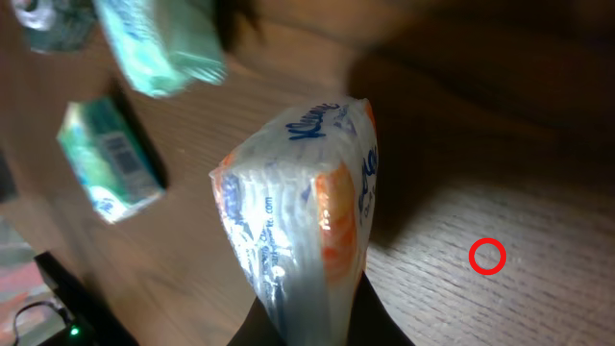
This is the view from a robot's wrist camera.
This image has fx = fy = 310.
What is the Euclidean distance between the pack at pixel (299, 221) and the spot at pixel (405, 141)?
0.058 metres
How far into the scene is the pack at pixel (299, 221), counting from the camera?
0.062 metres
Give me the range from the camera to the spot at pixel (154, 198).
0.207 metres
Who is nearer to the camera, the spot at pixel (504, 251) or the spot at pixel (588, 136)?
the spot at pixel (588, 136)
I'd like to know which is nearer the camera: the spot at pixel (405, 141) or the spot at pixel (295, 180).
the spot at pixel (295, 180)
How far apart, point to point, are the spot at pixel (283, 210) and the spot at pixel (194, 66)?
0.076 metres
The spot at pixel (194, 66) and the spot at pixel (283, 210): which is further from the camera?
the spot at pixel (194, 66)
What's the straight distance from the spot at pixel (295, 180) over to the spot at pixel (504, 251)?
0.077 metres
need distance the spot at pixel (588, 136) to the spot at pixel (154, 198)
0.216 metres
